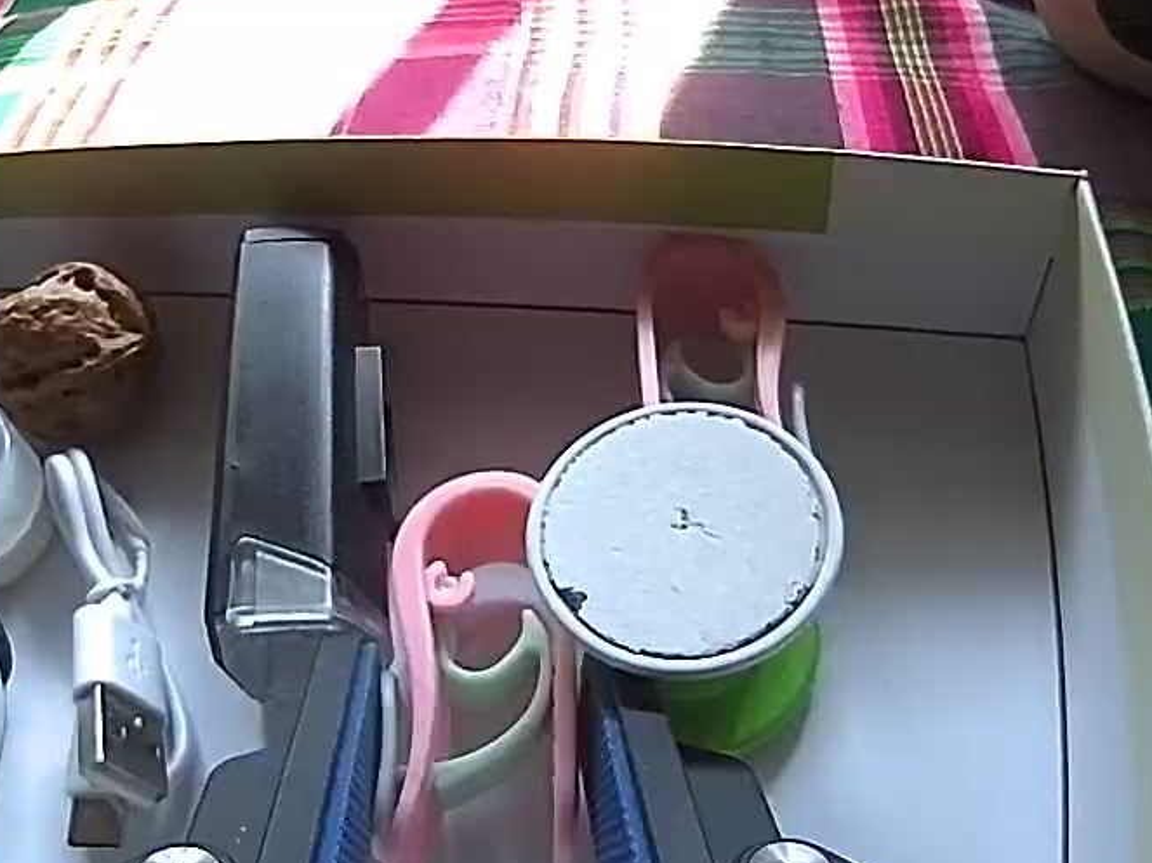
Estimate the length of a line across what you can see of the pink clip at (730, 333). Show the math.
Real size ≈ 2.0 cm
Edges: (638, 338), (784, 331)
Size in the image = √((784 − 638)² + (338 − 331)²) = 146 px
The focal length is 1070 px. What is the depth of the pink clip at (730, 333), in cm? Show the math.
Depth = focal length × real size ÷ size in the image = 1070 × 2.0 ÷ 146 = 14.7 cm
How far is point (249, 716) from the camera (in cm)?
14.0
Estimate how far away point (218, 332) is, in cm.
18.4
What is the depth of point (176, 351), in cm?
18.3
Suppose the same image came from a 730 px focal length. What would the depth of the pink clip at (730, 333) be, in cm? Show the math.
Depth = focal length × real size ÷ size in the image = 730 × 2.0 ÷ 146 = 10.0 cm
